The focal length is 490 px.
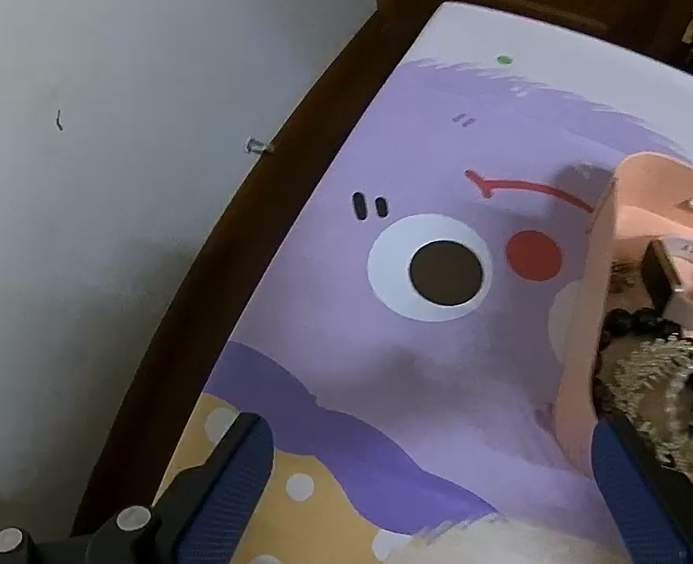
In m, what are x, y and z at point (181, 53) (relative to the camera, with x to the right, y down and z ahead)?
(-0.291, -0.380, 0.727)

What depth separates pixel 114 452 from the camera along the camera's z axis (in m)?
0.86

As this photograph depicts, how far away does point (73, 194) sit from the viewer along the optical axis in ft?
2.04

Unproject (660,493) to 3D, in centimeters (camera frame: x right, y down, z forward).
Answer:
(5.7, 3.9, 7.0)

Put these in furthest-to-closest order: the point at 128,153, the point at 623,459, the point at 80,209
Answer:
the point at 128,153
the point at 80,209
the point at 623,459

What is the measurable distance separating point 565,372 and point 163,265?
830mm

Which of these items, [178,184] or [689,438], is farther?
[178,184]

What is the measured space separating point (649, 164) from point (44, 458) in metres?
0.89

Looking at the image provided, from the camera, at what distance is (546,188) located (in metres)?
0.28

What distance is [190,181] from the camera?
2.935ft

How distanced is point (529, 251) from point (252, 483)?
207 mm

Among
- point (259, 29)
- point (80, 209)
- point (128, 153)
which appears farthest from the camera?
point (259, 29)

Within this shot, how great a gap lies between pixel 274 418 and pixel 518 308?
0.442 ft

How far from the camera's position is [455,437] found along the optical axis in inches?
8.28

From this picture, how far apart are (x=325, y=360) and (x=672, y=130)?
31.1 centimetres

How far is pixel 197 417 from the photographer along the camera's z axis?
0.738 ft

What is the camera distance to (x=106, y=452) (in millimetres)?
836

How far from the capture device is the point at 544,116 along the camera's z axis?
12.25 inches

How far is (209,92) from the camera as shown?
84.4 cm

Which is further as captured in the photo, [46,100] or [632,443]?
[46,100]

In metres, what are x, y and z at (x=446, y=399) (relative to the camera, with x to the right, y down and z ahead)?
(0.046, 0.055, 0.220)

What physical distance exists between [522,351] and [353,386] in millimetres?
85

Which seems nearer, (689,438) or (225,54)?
(689,438)
